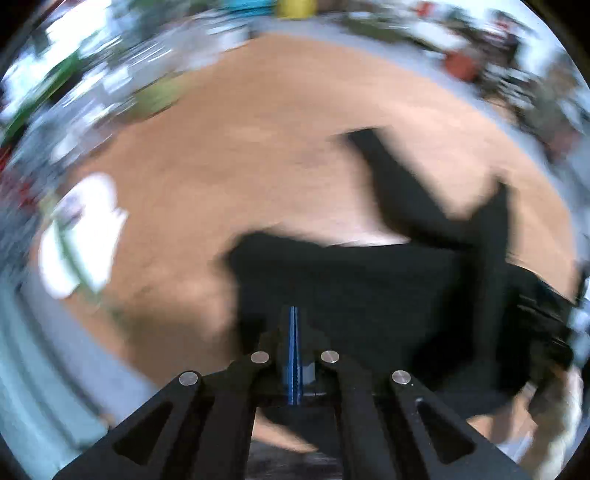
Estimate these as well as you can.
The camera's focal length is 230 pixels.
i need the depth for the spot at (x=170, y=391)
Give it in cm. 5.5 cm
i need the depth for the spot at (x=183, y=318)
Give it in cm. 18.2 cm
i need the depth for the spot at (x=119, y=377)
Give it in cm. 15.8 cm
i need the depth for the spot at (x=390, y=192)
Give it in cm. 22.1 cm
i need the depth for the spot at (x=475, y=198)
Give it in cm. 23.2 cm
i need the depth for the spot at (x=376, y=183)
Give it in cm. 22.4 cm
